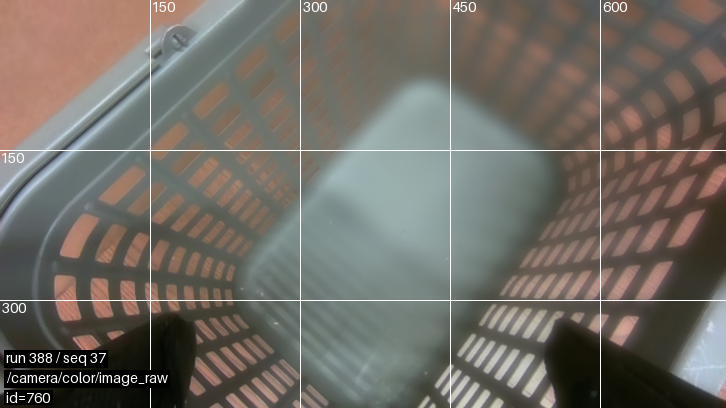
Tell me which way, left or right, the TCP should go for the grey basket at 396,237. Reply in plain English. With the gripper as reference, the grey basket at 396,237 sits to the right.
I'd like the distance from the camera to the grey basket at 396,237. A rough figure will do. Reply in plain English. Looking through the camera, the grey basket at 396,237 is about 16 inches away.
